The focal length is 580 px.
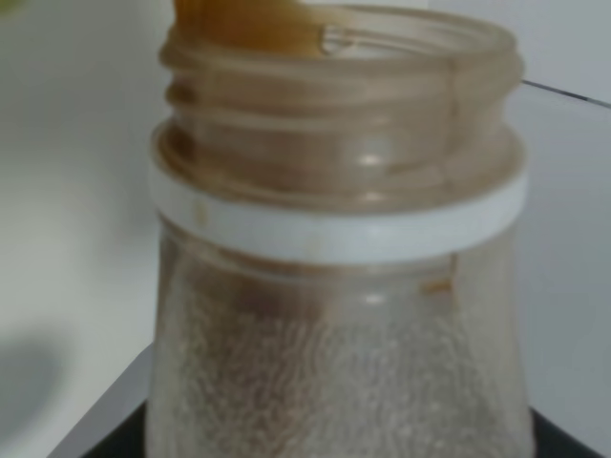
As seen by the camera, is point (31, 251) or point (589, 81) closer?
point (31, 251)

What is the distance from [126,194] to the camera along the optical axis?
23.6 centimetres

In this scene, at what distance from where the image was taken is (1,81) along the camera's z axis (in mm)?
172

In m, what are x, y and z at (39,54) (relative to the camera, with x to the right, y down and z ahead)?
(-0.082, -0.053, 0.179)

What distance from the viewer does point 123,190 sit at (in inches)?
9.21

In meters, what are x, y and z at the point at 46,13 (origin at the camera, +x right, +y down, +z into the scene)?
(-0.078, -0.065, 0.176)

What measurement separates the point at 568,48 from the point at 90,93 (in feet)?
1.34

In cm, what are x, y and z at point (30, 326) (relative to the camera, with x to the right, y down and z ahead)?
(-10.3, 3.6, 21.9)

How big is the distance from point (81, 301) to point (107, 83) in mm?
89

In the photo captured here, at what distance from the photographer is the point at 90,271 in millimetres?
236

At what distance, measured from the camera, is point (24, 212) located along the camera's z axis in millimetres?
196

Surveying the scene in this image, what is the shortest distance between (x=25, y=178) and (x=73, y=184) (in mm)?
20

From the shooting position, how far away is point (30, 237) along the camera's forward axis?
0.20 metres

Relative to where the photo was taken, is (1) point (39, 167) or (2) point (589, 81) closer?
(1) point (39, 167)

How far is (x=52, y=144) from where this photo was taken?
0.20 m

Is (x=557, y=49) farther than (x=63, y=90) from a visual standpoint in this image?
Yes

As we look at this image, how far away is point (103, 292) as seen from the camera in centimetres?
24.8

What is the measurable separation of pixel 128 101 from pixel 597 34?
40.4 centimetres

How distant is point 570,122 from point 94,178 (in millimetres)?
380

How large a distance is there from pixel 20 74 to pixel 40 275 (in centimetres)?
7.4

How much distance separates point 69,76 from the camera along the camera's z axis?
19.1 cm
